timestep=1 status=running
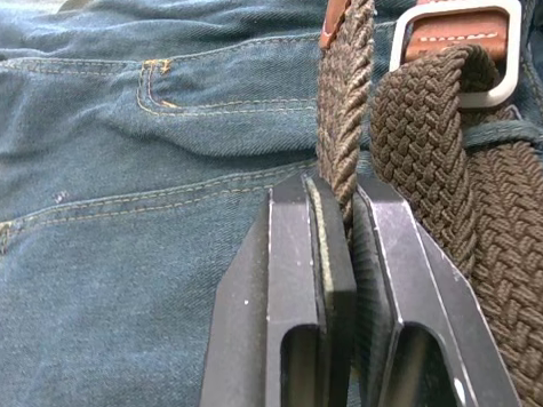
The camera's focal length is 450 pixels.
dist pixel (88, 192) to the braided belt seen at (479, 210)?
186 mm
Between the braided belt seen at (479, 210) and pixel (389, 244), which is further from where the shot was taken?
the braided belt seen at (479, 210)
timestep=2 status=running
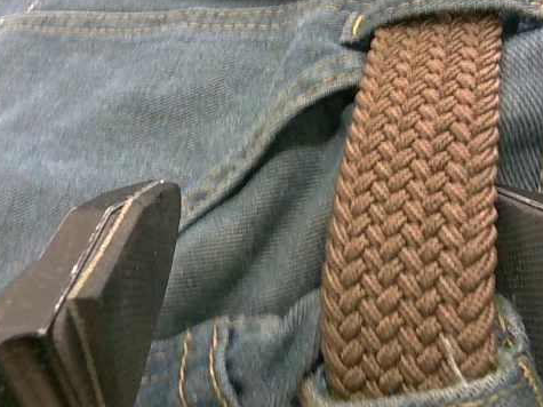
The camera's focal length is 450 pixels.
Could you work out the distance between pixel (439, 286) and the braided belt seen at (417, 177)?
20 mm
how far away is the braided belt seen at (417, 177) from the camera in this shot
83 mm
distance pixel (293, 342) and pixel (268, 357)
6 mm
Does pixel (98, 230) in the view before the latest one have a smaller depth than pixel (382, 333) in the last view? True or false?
false
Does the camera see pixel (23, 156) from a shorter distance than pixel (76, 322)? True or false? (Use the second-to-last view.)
false
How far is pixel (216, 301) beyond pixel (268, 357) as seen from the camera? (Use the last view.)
21 mm
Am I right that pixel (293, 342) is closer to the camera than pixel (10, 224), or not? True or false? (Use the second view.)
true
